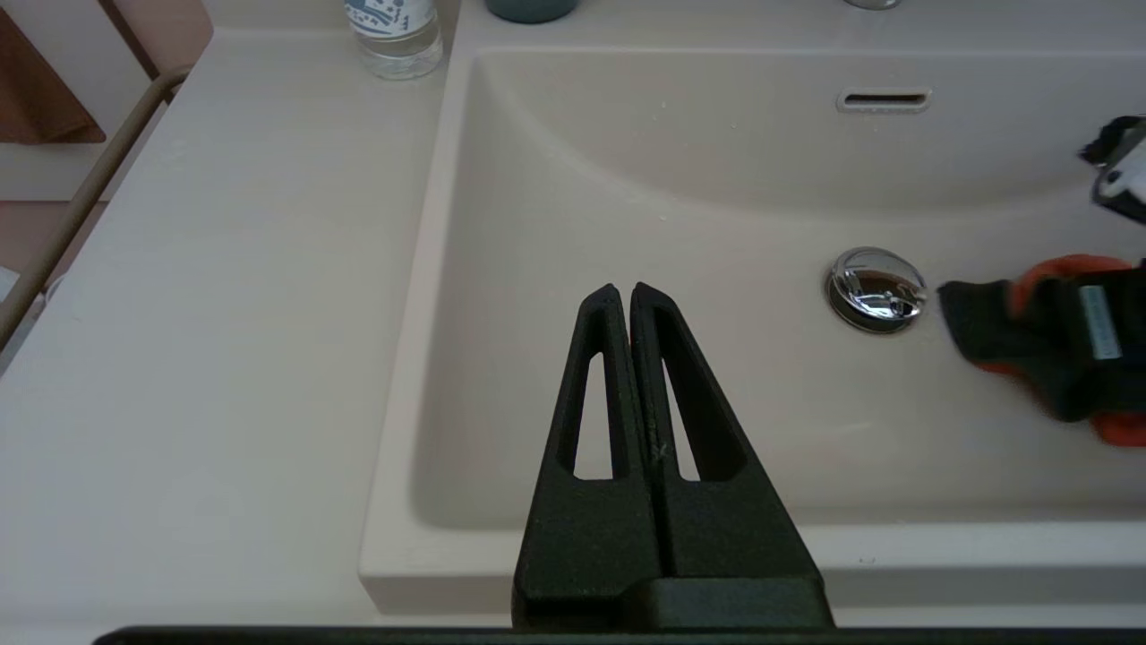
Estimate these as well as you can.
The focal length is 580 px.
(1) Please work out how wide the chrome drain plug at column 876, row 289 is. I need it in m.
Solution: 0.071
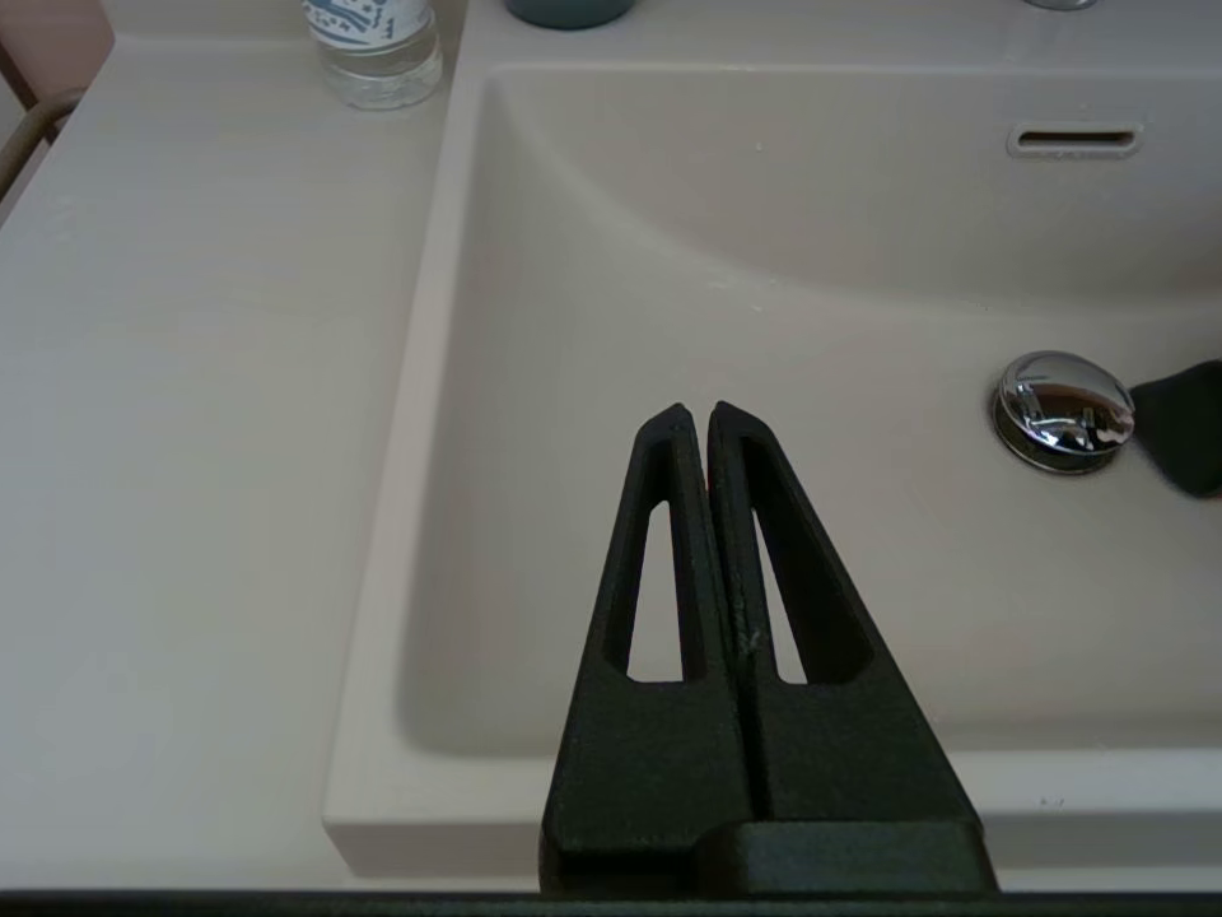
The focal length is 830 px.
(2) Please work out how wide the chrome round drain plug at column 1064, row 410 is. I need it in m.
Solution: 0.070
